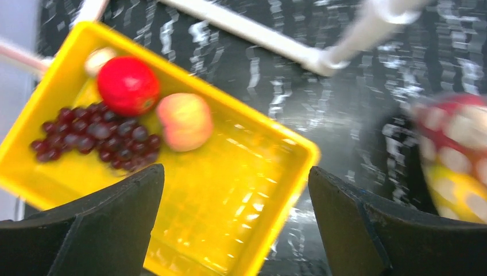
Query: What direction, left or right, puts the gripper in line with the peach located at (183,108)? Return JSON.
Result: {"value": "left"}
